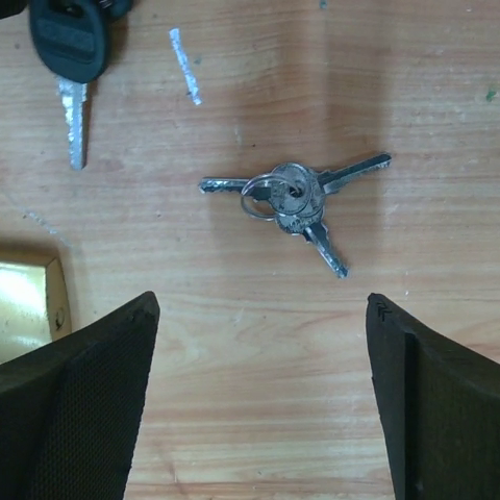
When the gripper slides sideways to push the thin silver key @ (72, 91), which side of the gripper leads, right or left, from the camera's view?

left

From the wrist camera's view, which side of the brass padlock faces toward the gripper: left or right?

right

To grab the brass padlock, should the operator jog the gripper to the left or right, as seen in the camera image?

left

